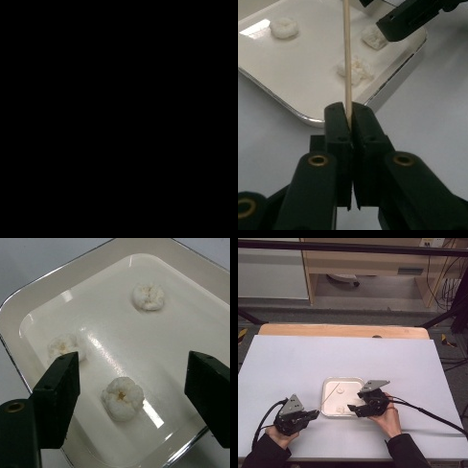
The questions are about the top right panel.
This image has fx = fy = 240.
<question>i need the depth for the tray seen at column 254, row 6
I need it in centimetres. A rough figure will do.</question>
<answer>21</answer>
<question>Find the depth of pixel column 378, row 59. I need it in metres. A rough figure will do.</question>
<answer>0.20</answer>
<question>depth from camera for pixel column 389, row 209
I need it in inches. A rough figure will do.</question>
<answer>3</answer>
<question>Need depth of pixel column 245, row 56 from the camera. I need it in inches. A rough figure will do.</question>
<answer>7</answer>
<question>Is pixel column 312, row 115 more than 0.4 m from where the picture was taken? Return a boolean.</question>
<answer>False</answer>
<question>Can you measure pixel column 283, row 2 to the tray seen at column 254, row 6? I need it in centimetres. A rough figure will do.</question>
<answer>3</answer>
